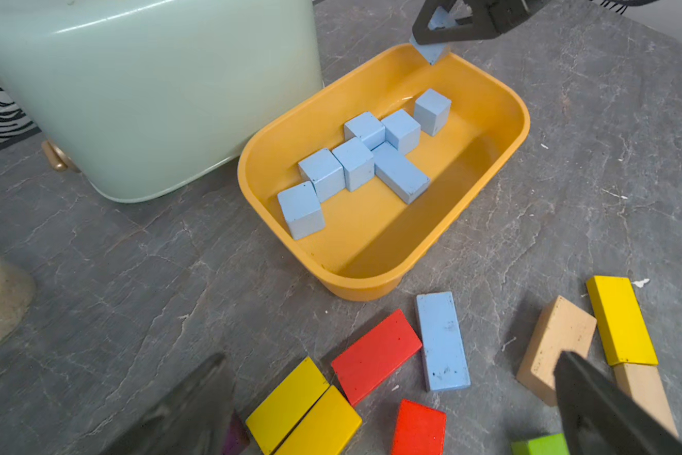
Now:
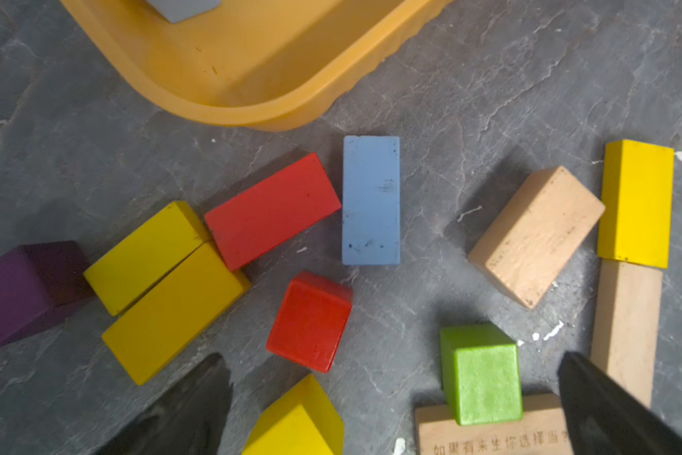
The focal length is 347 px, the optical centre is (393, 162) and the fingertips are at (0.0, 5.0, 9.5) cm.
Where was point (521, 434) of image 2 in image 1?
out of view
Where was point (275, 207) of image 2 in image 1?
[378, 350]
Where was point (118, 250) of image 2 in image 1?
[269, 399]
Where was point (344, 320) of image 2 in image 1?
[443, 429]
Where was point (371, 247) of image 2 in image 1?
[448, 373]
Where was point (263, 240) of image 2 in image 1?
[372, 377]
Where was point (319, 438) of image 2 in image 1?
out of view
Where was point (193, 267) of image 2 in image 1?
[325, 405]
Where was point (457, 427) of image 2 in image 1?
out of view
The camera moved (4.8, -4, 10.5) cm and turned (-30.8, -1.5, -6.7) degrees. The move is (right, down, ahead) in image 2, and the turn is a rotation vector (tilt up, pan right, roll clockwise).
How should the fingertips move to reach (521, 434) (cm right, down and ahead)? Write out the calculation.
Match in image 1: out of view, so can't triangulate
Depth ≈ 16.4 cm
Right of the camera ≈ 6.1 cm
Down from the camera ≈ 12.0 cm
Offset = (right, down, depth) − fingertips = (6.1, 12.0, 16.4) − (0.0, 5.0, 9.5) = (6.1, 7.0, 6.9) cm
Is that point where the fingertips would close? no
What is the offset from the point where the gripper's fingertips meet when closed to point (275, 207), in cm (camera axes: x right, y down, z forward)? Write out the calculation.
Match in image 1: (378, 350)
Lens distortion: small
With the camera's turn undone = (378, 350) rotated by (30.8, 1.5, 6.7) degrees = (380, 146)
Disparity in x = 380 − 275 = 105 px
Pixels from centre = 380 − 393 = -13 px
Depth = (focal length × move right − pixels from centre × move ahead) / disparity = (347 × 4.8 − (-13) × 10.5) / 105 = (1665.6 − (-136.5)) / 105 = 1802.1 / 105 = 17.2 cm
Right of the camera = (x − centre x) × depth / focal length = (275 − 393) × 17.2 / 347 = -5.8 cm
Down from the camera = (y − centre y) × depth / focal length = (207 − 162) × 17.2 / 347 = 2.2 cm
Offset = (right, down, depth) − fingertips = (-5.8, 2.2, 17.2) − (0.0, 5.0, 9.5) = (-5.8, -2.8, 7.7) cm
Is that point where the fingertips would close? no
